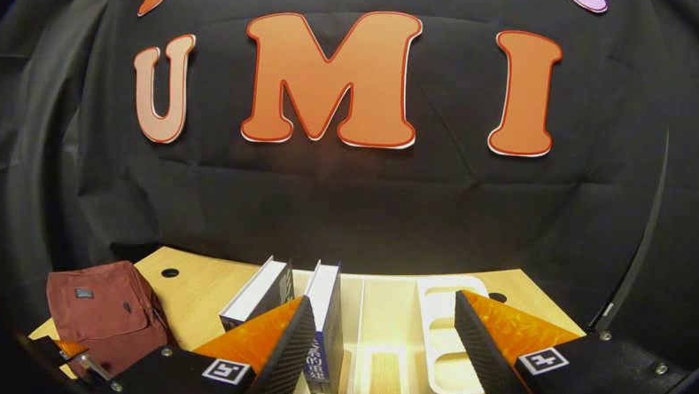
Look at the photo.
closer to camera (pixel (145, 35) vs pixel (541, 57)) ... pixel (541, 57)
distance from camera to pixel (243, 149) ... 59 cm
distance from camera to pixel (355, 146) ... 55 cm
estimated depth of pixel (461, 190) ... 56 cm
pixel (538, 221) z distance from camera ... 59 cm
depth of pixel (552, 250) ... 63 cm
